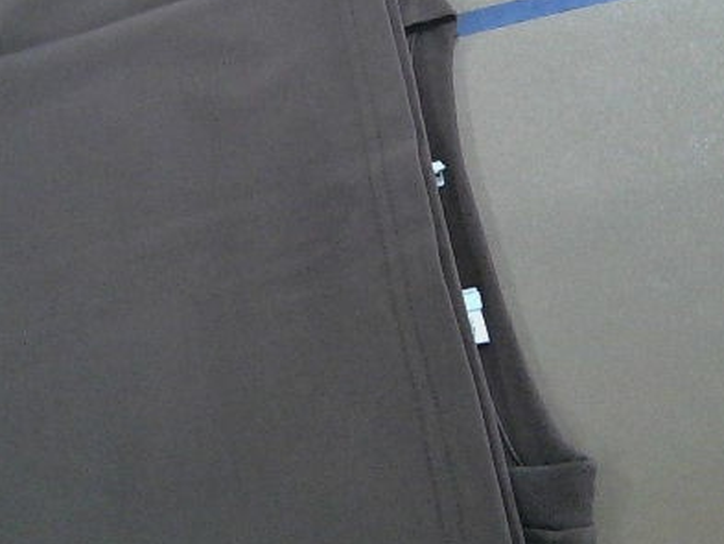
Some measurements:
Give me the range from the camera to the spot at (557,406).
A) 19 inches
B) 11 inches
Answer: B) 11 inches
Can you tell how far the spot at (389,526) is from the camera?
A) 1 inch
B) 5 inches
C) 11 inches
D) 3 inches
Answer: C) 11 inches
Along the viewing direction, how far away is the spot at (391,227)?
A) 25 inches
B) 12 inches
Answer: B) 12 inches
If I'm looking through this camera, how far away is the spot at (629,303)?
A) 11 inches
B) 6 inches
Answer: A) 11 inches
The spot at (128,63) vs the spot at (619,286), which is nearer the lens?
A) the spot at (619,286)
B) the spot at (128,63)
Answer: A) the spot at (619,286)
Give me the depth of the spot at (671,495).
A) 5 inches
B) 3 inches
C) 10 inches
Answer: C) 10 inches
How far are the spot at (671,495) and the spot at (629,303) from each other?
A) 4 inches
B) 2 inches
C) 8 inches
Answer: B) 2 inches
